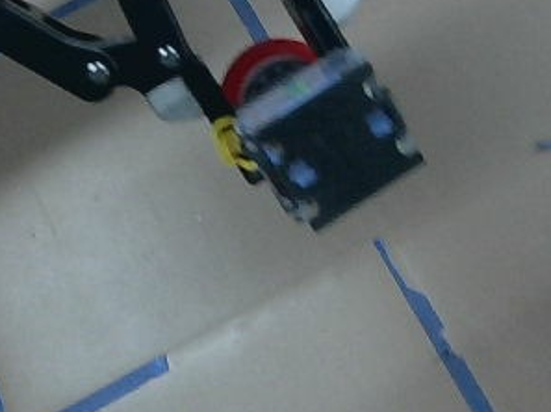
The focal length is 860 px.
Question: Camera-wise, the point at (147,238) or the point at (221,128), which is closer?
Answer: the point at (221,128)

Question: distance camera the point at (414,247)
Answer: 471mm

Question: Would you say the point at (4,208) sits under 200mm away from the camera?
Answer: no

